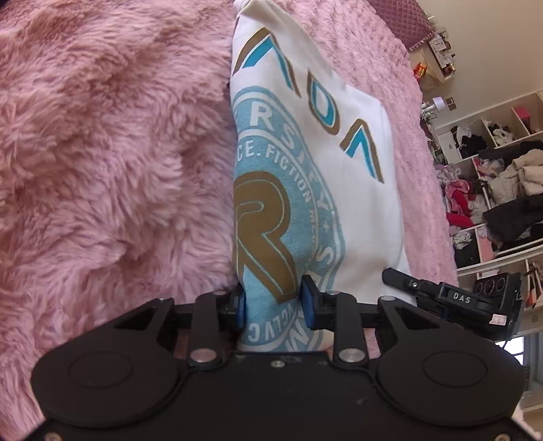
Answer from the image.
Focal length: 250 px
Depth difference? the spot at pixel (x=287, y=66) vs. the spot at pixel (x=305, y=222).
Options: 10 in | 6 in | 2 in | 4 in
2 in
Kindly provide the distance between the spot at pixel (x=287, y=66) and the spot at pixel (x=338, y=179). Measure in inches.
5 in
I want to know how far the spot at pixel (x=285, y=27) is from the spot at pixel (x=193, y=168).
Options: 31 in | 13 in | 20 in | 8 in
8 in
